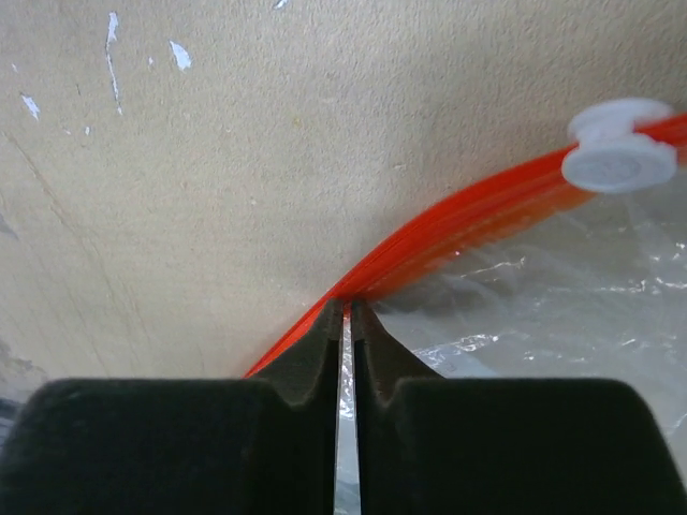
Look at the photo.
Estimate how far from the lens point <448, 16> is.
Roughly 8.9 cm.

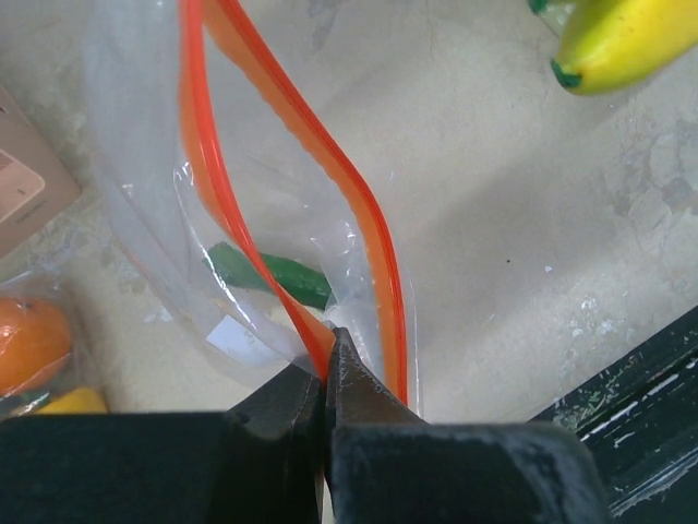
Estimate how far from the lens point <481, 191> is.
Roughly 35.6 cm.

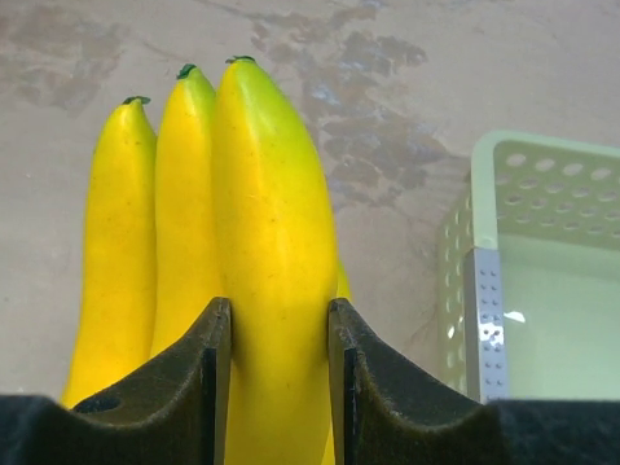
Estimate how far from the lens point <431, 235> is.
Roughly 31.3 cm.

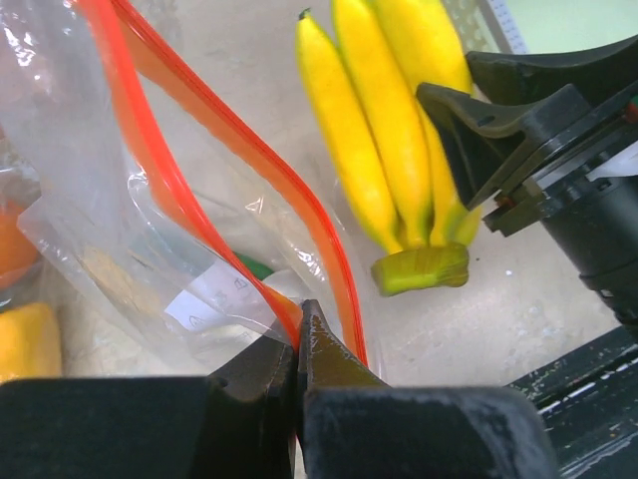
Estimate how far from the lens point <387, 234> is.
Roughly 25.2 cm.

